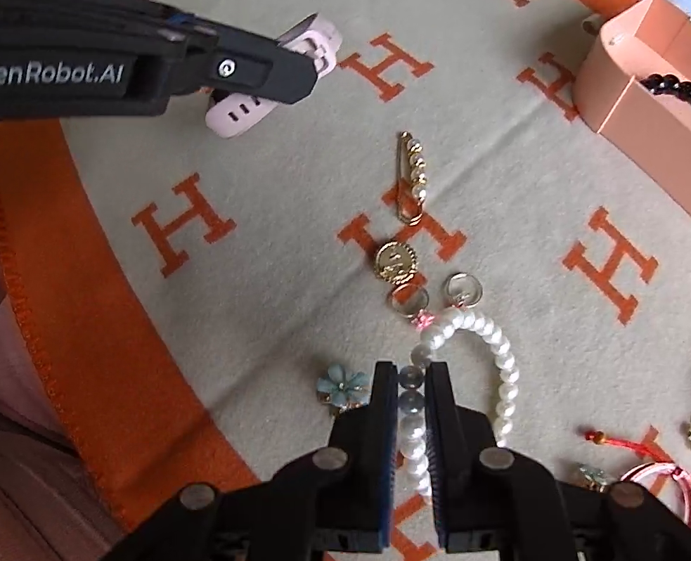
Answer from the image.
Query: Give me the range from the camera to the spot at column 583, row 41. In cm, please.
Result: 23.7 centimetres
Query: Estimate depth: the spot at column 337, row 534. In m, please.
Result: 0.069 metres
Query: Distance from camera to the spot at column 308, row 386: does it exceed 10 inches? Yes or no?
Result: no
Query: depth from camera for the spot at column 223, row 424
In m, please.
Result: 0.174 metres
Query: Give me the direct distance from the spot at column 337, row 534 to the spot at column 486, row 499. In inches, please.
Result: 1.1 inches
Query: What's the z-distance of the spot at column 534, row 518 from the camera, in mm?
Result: 58 millimetres
